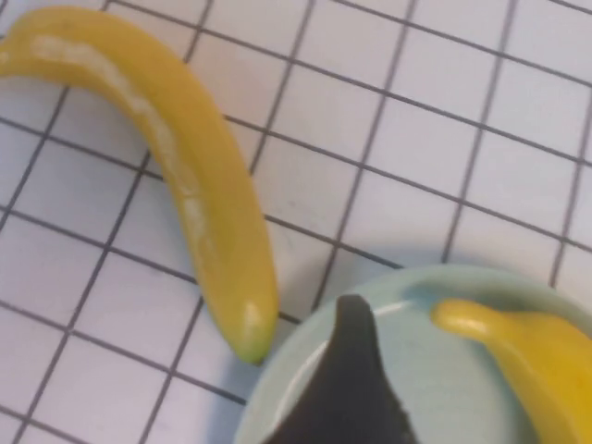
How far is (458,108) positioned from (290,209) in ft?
0.35

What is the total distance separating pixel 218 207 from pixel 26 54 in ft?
0.38

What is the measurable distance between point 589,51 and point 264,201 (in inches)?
7.81

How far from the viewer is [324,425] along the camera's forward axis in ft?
0.23

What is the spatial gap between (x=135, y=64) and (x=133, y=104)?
18 mm

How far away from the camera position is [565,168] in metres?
0.29

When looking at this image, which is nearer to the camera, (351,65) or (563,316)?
(563,316)

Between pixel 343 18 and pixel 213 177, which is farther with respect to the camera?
pixel 343 18

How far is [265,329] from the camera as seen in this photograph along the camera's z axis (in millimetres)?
241

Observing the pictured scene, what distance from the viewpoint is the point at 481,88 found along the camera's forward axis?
0.992ft

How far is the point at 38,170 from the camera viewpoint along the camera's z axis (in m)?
0.28

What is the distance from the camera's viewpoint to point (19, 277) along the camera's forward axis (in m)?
0.27

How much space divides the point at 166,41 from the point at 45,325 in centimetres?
16.1

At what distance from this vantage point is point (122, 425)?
25.3 centimetres

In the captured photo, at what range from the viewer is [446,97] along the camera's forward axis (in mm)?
300

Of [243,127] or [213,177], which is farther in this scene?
[243,127]

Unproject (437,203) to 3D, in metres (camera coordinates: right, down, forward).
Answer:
(0.071, -0.015, 0.279)

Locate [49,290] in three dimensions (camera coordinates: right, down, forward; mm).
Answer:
(-116, 27, 269)

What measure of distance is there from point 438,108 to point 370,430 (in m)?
0.26

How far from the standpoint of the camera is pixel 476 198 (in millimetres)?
283

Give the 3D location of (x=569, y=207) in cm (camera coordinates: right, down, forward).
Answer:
(13.8, -1.3, 28.4)
